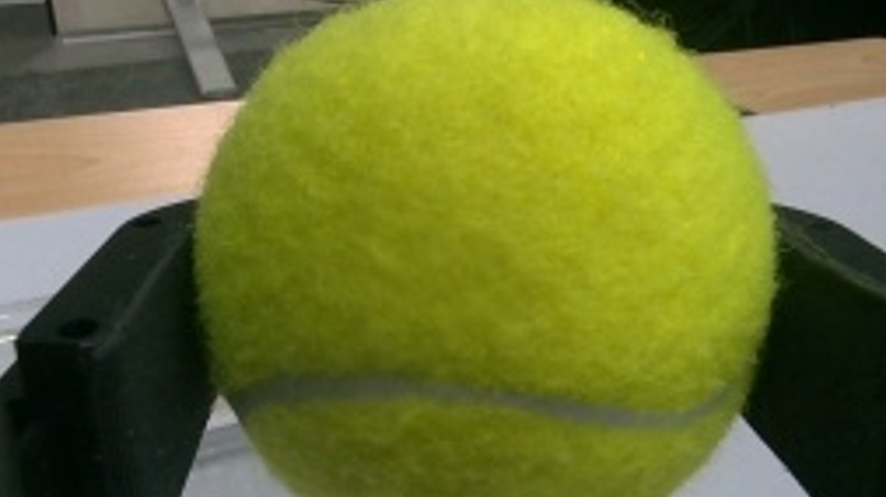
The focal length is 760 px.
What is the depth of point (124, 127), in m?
0.402
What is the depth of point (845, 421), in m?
0.086
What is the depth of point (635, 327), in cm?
7.5
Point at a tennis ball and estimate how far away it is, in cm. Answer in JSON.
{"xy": [488, 215], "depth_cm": 7.3}
